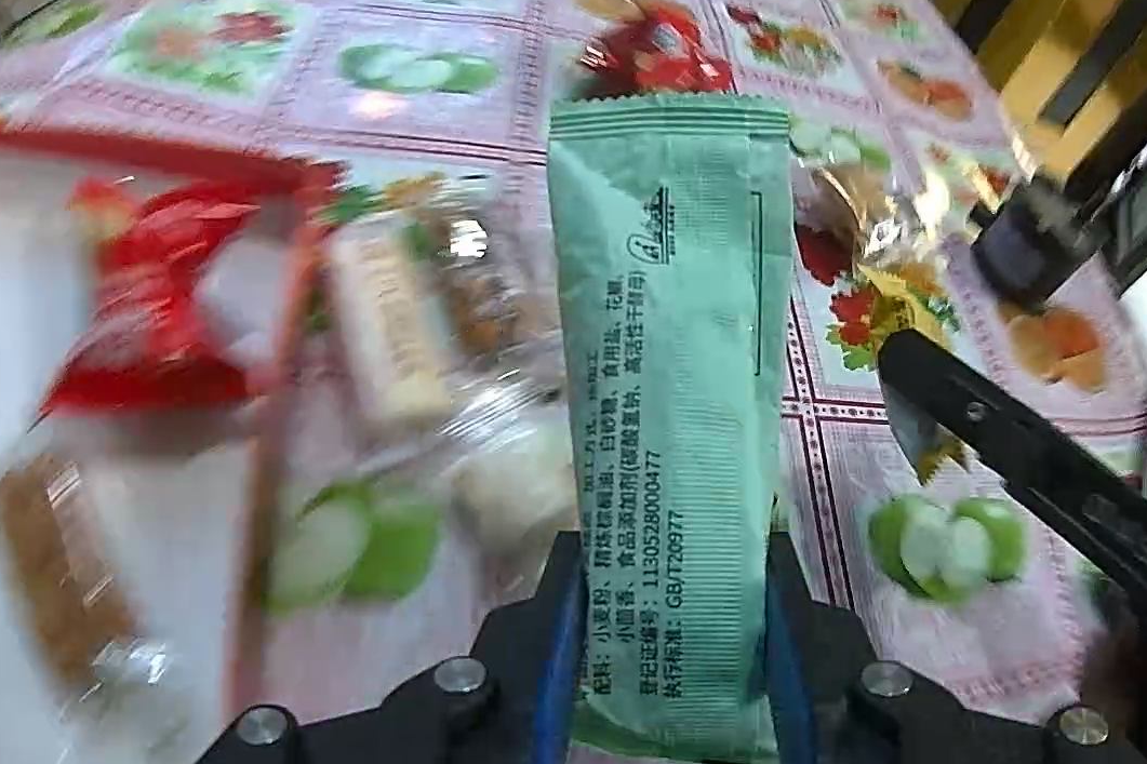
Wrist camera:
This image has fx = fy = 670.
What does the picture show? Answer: A black gripper holds a long green packet with Chinese text above a fruit-patterned tablecloth scattered with wrapped items.
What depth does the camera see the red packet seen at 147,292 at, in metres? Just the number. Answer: 0.142
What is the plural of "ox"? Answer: Oxen
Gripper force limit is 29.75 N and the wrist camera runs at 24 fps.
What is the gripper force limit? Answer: The gripper force limit is 29.75 N.
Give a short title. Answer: Gripper holding a green packet
